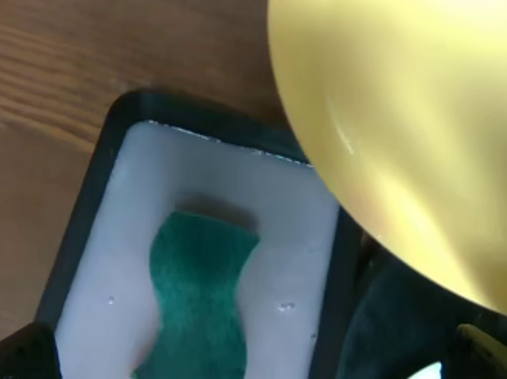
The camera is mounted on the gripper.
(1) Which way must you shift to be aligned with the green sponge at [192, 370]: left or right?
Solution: left
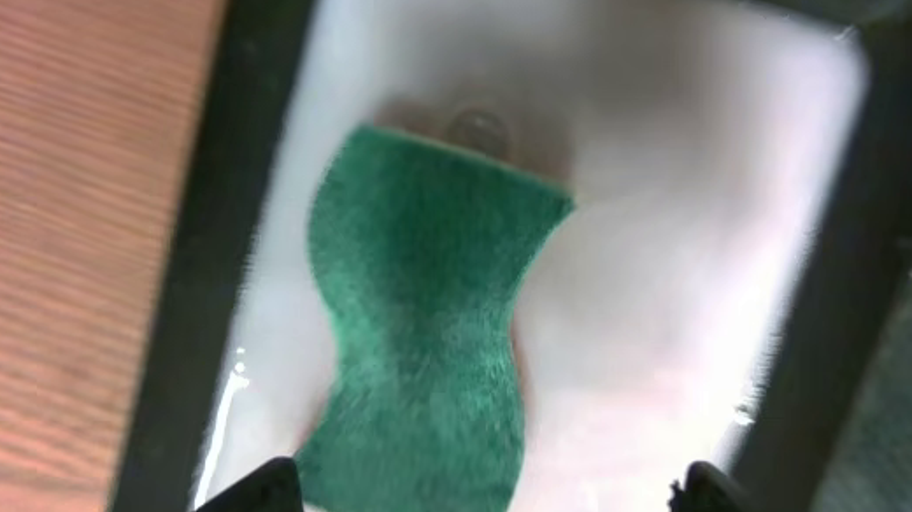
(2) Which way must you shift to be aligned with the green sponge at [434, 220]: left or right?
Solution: left
